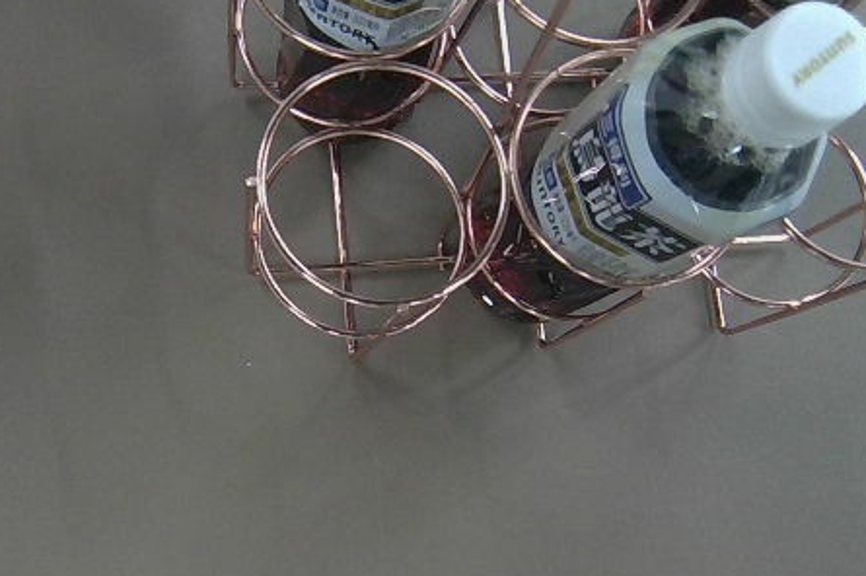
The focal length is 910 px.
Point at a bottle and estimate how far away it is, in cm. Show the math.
Pixel: (693, 148)
Edge pixels: (654, 40), (754, 227)
Apparent span = √((754 - 654)² + (227 - 40)²) = 212 px
True span ≈ 5.8 cm
Distance from the camera = focal length · true span / apparent span = 910 · 5.8 / 212 = 24.9 cm
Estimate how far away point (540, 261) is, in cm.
33.1
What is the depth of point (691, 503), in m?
0.415
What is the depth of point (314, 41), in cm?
31.2
